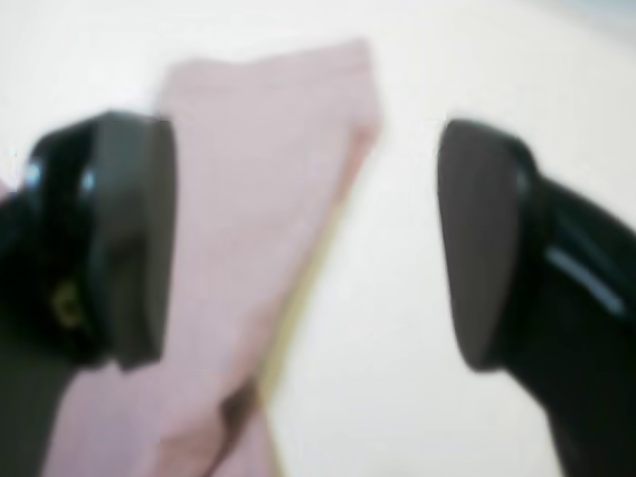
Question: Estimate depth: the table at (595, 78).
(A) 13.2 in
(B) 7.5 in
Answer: (A)

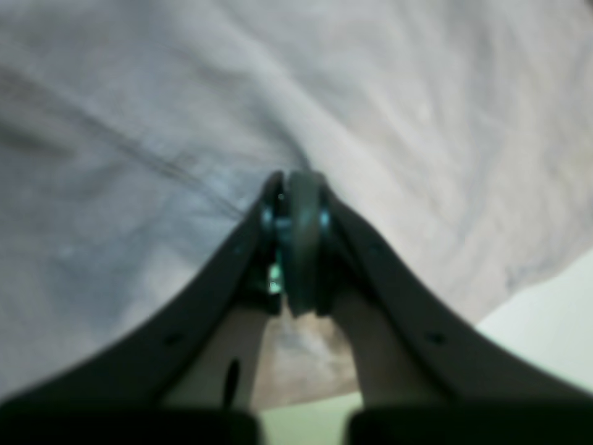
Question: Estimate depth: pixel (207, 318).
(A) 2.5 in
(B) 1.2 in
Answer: (A)

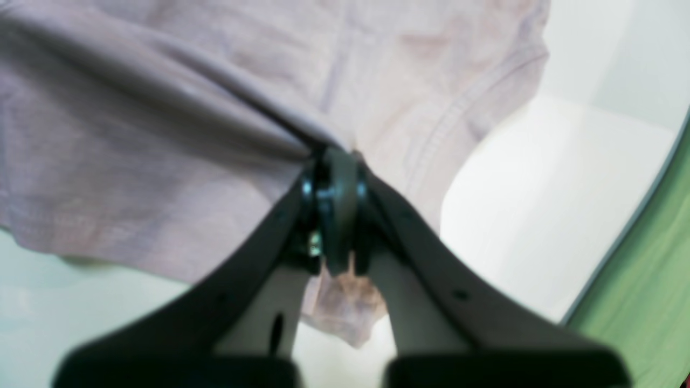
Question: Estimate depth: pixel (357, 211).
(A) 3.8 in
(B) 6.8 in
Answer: (A)

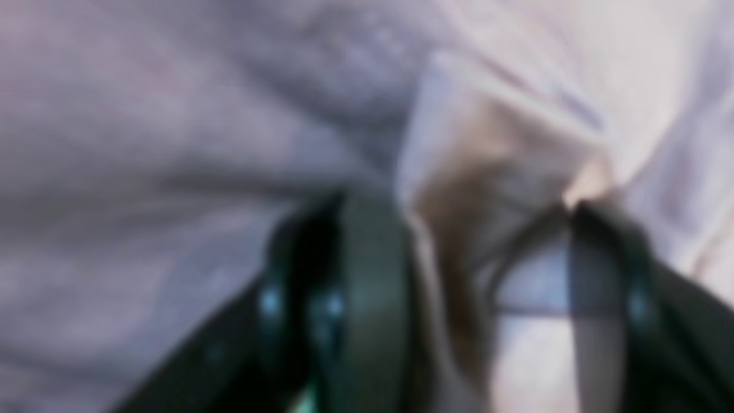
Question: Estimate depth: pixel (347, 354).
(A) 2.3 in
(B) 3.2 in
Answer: (B)

